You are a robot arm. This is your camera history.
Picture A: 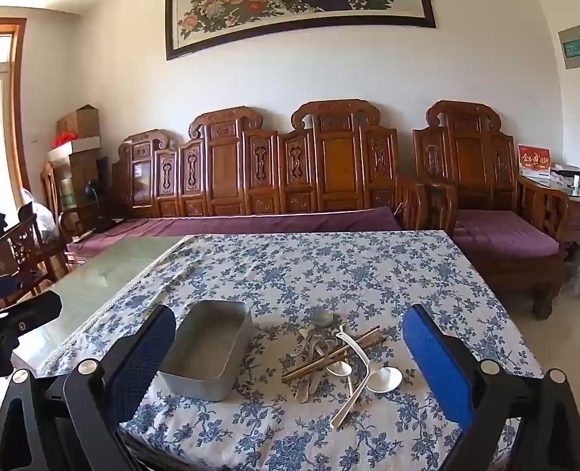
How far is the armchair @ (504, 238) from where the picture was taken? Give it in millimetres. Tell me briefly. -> 955 mm, roughly.
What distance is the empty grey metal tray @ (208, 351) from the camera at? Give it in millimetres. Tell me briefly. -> Approximately 478 mm.
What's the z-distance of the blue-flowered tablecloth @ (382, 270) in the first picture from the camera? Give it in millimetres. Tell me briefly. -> The camera is 706 mm from the blue-flowered tablecloth @ (382, 270) in the first picture.
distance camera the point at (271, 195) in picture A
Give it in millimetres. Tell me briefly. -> That's 1665 mm.
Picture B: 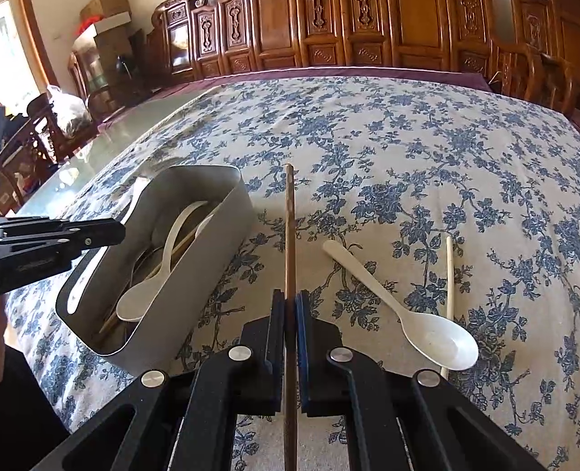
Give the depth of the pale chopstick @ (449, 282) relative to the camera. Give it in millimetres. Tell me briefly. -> That's 192 mm.
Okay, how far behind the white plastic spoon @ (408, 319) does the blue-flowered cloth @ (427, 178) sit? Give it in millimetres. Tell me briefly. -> 105 mm.
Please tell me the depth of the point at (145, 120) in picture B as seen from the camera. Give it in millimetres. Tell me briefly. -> Maybe 684 mm.
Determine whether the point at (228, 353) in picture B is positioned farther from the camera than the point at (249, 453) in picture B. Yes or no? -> No
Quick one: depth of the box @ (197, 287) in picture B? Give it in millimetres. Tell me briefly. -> Around 211 mm.
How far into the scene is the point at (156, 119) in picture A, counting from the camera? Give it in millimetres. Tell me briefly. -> Somewhere near 1770 mm.
